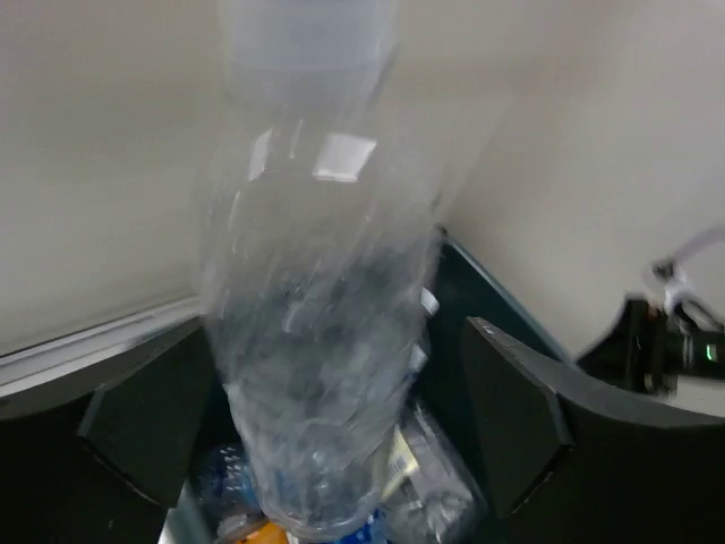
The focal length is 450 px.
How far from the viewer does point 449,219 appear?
1074 millimetres

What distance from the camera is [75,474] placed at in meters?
0.07

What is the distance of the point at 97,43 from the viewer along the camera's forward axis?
1.319 ft

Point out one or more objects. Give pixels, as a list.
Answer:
- clear plastic bottle (318, 339)

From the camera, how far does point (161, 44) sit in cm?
43.4

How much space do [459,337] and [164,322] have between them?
0.46m

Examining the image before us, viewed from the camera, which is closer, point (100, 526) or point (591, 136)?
point (100, 526)

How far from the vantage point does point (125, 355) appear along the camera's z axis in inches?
4.14

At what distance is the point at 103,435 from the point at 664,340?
536mm

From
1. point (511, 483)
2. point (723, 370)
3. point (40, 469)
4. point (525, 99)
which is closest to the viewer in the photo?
point (40, 469)

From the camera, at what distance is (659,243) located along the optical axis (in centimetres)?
71.8

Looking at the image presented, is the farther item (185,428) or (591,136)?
(591,136)

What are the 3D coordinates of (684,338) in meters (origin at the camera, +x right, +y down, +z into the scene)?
(0.343, 0.064, 0.456)

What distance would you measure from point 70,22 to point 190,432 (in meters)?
0.41

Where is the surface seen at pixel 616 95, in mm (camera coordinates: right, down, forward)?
(418, -287, 700)

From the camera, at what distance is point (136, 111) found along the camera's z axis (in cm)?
46.8

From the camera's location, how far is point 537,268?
91.8 centimetres

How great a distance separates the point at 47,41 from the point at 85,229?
222mm
